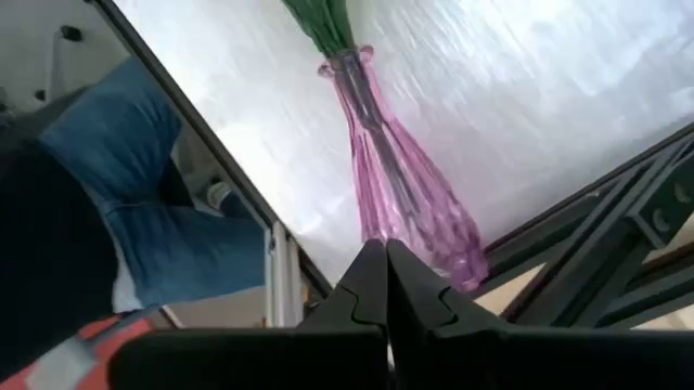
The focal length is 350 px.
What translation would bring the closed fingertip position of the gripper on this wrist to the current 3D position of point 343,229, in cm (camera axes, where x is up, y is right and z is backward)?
(-0.5, -1.5, -14.5)

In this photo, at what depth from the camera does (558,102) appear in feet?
0.59

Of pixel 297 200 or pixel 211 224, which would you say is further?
pixel 211 224

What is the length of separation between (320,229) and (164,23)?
0.20 metres

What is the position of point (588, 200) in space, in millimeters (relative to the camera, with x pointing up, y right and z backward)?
(-3, 128, -186)

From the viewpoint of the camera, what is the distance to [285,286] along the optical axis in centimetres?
24.9

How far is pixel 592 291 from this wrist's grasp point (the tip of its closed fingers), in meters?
0.09

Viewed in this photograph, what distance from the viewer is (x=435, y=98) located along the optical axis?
0.674 feet

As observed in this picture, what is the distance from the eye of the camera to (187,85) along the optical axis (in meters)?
0.28

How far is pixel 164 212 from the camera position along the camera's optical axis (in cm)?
69.5

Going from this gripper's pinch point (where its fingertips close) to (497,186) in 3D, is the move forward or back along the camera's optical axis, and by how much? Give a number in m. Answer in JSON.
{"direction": "forward", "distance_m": 0.096}

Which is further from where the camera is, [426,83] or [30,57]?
[30,57]

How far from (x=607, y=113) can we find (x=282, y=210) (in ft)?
0.70

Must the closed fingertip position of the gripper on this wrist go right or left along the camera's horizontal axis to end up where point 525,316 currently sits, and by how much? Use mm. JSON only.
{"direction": "right", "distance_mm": 57}

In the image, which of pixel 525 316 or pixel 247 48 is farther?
pixel 247 48

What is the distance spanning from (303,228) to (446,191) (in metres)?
0.11

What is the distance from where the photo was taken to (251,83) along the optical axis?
10.03 inches

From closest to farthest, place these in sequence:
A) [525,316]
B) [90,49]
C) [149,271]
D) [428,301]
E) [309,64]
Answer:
[428,301] → [525,316] → [309,64] → [149,271] → [90,49]

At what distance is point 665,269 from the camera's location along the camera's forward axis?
0.635ft

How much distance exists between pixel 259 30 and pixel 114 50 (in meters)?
1.60

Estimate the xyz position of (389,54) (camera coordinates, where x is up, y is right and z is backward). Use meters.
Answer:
(0.085, 0.024, -0.210)

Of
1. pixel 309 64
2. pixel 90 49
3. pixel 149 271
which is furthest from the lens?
pixel 90 49

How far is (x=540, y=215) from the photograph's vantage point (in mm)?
203

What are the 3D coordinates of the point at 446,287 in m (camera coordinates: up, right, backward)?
(-0.019, 0.020, -0.072)

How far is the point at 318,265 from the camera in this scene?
0.891 feet

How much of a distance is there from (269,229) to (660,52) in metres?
0.25

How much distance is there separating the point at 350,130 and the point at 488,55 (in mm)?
91
